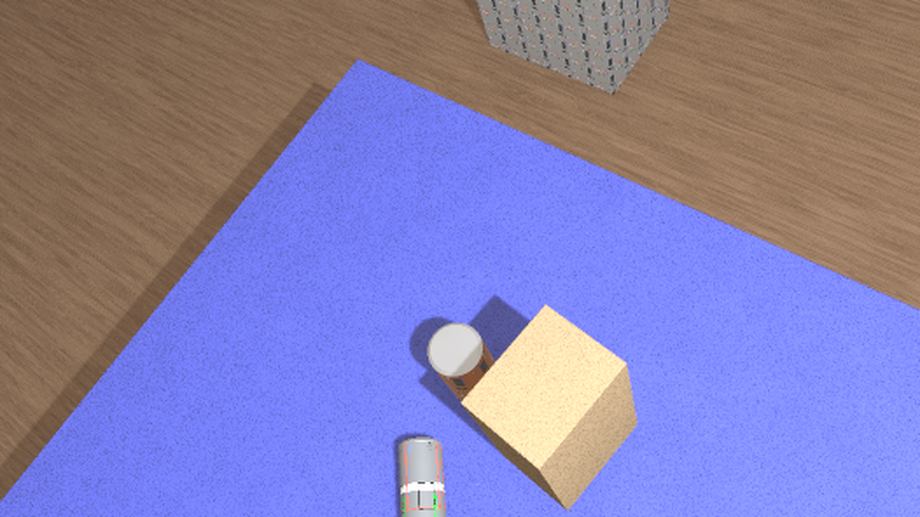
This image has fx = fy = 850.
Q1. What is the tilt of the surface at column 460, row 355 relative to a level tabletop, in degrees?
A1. 0 degrees

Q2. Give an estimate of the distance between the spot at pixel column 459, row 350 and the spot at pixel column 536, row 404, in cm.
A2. 17.8 cm

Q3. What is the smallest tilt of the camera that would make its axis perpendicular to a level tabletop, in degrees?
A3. 29 degrees

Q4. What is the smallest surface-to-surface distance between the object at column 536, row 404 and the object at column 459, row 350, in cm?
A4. 5.6 cm

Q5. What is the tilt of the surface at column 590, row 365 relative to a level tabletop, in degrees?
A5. 0 degrees

